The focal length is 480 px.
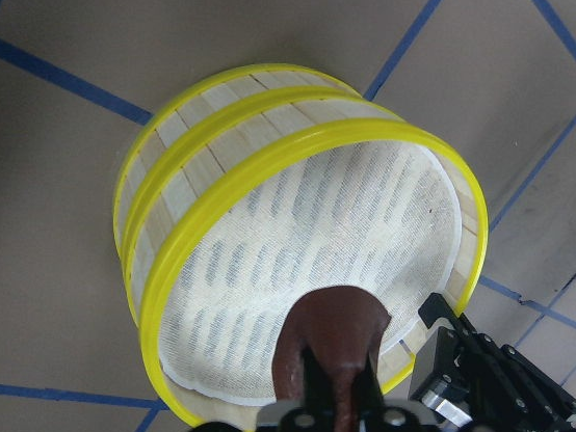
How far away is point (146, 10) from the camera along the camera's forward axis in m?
0.279

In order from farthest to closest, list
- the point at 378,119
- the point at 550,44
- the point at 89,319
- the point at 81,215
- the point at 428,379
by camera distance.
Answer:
the point at 550,44 → the point at 89,319 → the point at 81,215 → the point at 428,379 → the point at 378,119

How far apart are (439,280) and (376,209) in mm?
86

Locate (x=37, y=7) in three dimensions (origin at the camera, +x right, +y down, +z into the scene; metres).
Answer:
(-0.134, -0.112, 0.258)

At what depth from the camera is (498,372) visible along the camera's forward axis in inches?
10.98

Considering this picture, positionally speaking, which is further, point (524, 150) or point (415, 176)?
point (524, 150)

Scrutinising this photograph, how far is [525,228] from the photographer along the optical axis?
1.823 feet

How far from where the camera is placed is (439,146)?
26.4cm

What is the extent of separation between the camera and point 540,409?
0.264 metres

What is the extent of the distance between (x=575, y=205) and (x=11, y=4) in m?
0.596

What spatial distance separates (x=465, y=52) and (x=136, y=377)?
1.278 feet

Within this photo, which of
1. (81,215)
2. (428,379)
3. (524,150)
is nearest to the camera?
(428,379)

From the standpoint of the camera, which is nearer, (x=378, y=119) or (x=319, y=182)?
(x=378, y=119)

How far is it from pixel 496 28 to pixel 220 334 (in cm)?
32.5

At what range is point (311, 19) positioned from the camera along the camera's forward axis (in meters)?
0.322

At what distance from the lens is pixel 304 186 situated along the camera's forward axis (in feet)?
0.890

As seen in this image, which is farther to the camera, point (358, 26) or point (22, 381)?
point (22, 381)

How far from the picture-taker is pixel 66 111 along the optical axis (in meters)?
0.289

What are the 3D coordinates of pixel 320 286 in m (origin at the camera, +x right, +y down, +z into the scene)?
(0.022, 0.047, 0.323)

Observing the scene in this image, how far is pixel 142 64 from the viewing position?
293 millimetres

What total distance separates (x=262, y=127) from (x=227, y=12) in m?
0.104

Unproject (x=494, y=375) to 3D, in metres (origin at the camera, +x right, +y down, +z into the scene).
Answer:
(0.118, 0.091, 0.274)

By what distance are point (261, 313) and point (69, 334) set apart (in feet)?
0.536
